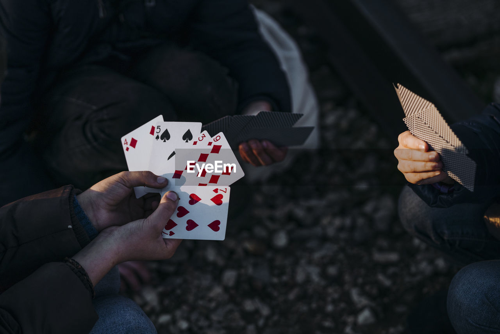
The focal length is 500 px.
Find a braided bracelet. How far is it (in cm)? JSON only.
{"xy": [80, 275], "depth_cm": 53.6}
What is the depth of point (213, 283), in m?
0.850
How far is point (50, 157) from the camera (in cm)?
71.6
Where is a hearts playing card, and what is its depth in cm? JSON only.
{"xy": [199, 214], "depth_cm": 59.6}
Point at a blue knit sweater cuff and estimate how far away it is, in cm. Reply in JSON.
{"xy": [84, 219], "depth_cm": 58.2}
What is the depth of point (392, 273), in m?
0.856
